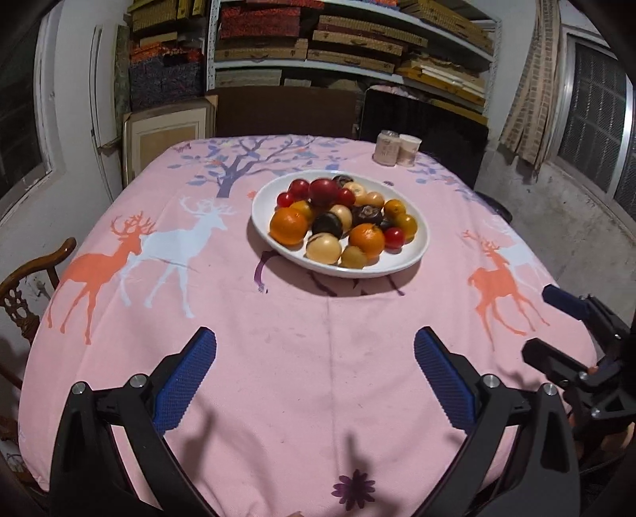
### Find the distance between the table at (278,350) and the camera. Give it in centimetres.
21.0 cm

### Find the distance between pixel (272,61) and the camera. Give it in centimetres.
102.7 cm

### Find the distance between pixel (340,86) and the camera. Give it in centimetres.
123.1 cm

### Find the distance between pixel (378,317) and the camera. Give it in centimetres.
24.9 cm

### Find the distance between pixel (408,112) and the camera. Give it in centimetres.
120.6 cm

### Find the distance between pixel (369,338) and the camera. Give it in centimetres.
22.9 cm

